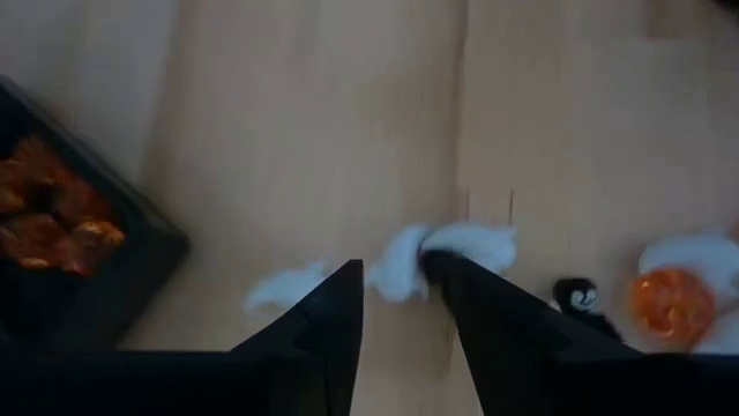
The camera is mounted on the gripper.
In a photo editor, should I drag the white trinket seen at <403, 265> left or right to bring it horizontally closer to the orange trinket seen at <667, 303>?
Right

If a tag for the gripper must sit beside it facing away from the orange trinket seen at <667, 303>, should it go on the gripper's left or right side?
Left

